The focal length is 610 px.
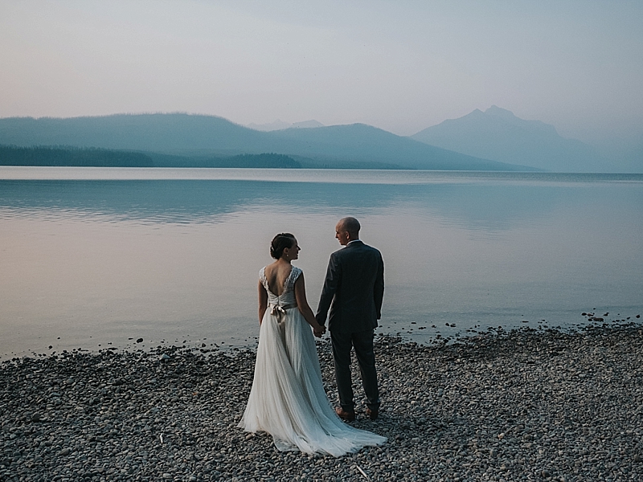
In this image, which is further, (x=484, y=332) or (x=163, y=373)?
(x=484, y=332)

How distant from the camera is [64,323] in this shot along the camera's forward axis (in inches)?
536

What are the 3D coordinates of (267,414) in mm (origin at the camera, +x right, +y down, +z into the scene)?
(-611, 1962, 6878)

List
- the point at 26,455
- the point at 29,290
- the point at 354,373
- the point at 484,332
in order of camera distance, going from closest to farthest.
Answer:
the point at 26,455
the point at 354,373
the point at 484,332
the point at 29,290

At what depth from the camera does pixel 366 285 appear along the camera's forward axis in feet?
23.1

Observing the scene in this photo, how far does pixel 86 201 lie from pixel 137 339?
153 feet

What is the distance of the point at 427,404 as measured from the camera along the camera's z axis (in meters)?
7.97

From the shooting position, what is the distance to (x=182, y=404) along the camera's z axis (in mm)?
8116

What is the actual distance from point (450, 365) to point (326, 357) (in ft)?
7.07

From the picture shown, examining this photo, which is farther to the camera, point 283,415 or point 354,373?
point 354,373

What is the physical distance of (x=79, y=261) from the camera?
73.0ft

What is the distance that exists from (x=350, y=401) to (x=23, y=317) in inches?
391

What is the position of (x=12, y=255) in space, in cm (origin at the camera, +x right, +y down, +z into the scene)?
(-1169, 56, 2324)

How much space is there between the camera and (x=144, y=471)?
20.1ft

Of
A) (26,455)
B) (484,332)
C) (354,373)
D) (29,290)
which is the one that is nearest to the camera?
(26,455)

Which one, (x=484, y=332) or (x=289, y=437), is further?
(x=484, y=332)

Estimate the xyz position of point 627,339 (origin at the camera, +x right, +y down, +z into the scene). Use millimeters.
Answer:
(5985, 1928, 11828)

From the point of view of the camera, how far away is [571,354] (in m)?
10.5

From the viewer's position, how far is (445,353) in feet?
35.2

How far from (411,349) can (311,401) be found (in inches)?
181

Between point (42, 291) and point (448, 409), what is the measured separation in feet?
44.2

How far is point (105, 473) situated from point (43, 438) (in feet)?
4.40

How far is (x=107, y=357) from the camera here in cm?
1068
